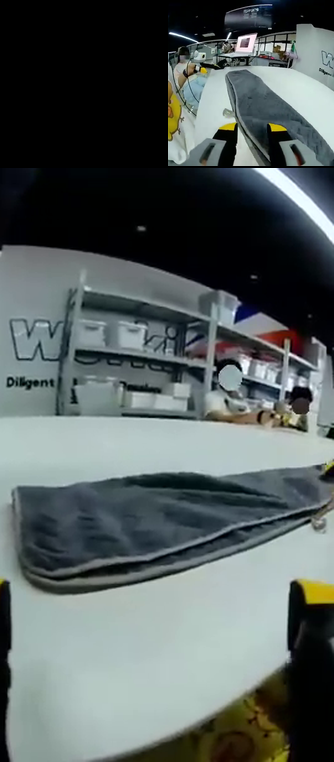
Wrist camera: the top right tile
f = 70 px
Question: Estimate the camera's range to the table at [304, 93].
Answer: The table at [304, 93] sits about 33.3 cm away.

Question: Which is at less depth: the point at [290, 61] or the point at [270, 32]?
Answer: Should be the point at [290, 61].

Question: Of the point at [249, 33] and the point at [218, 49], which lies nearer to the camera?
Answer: The closer one is the point at [249, 33].

